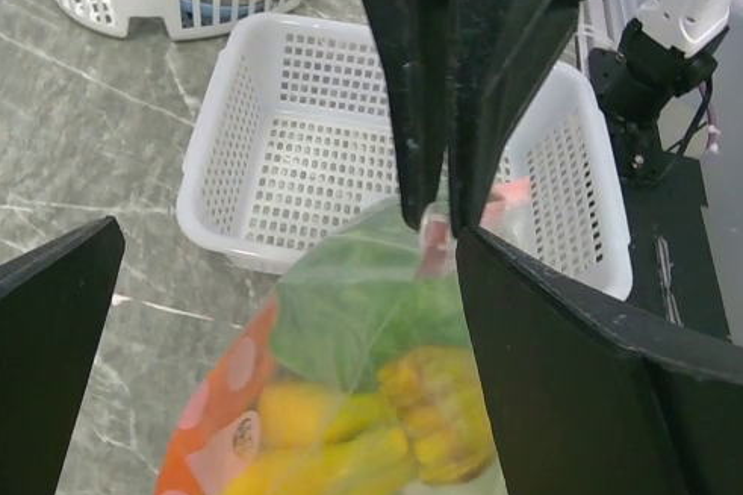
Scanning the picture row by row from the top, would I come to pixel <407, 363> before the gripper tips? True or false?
False
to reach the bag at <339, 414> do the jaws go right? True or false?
True
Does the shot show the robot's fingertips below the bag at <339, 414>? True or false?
False
